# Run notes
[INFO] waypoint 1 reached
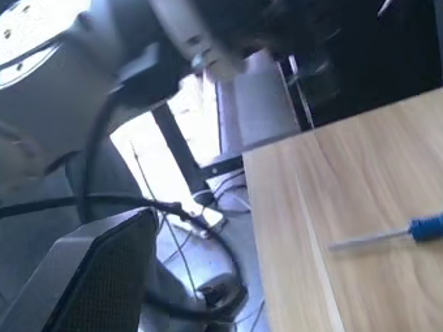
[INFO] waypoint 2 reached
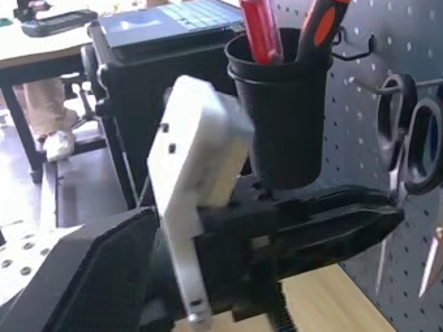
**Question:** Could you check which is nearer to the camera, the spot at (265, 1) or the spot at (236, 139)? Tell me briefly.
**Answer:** Going with the spot at (236, 139).

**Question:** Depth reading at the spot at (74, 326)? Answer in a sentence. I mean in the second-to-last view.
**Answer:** I'd estimate 7.1 centimeters.

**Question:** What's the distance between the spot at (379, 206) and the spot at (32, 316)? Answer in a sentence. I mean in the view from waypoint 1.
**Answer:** The distance is about 40.0 centimeters.

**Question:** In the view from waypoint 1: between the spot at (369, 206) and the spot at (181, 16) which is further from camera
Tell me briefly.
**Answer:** Looks like the spot at (369, 206).

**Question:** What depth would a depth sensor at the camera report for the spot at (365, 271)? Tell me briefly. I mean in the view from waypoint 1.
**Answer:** Maybe 38.1 centimeters.

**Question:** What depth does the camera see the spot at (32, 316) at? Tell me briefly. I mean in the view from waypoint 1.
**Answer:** Depth: 6.8 centimeters.

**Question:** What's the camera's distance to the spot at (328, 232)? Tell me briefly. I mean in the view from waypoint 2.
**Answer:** 24.6 centimeters.

